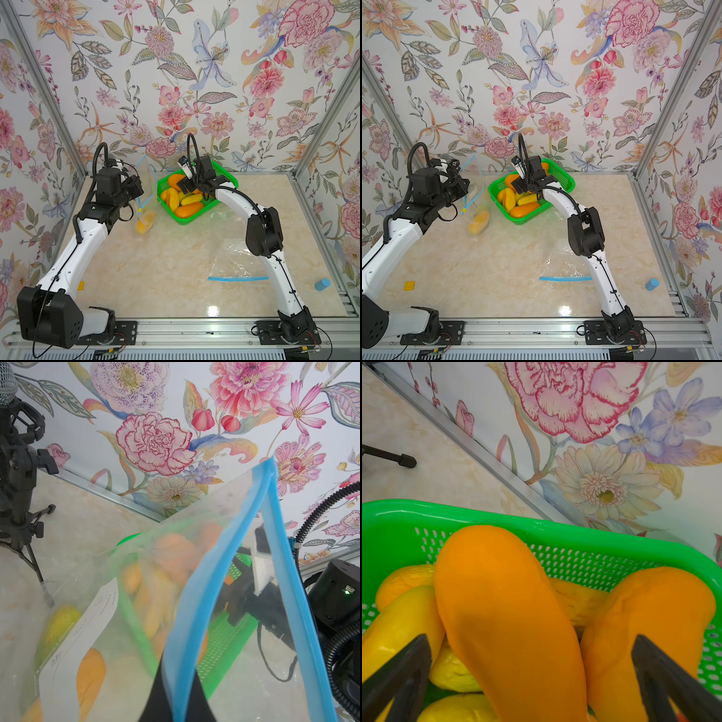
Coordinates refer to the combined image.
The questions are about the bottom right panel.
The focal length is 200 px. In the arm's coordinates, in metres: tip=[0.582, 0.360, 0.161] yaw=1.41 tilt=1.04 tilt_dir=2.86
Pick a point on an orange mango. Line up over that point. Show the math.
Orange mango: pixel (502, 611)
Where the gripper would land: (525, 653)
Error right in the image ≈ -0.017 m
Error up in the image ≈ 0.021 m
Image right, in the arm's axes = (cos(yaw), sin(yaw)) = (cos(1.41), sin(1.41)) = (0.160, 0.987)
Image up, in the arm's axes = (-sin(yaw), cos(yaw)) = (-0.987, 0.160)
Move = error right × image right + error up × image up = -0.017 × (0.160, 0.987) + 0.021 × (-0.987, 0.160) = (-0.023, -0.013) m
New position = tip + move = (0.582, 0.360) + (-0.023, -0.013) = (0.559, 0.347) m
Distance to move = √((-0.023)² + (-0.013)²) = 0.026 m
Lined up before the move (within 0.02 m)? 0.026 ≥ 0.02, so no
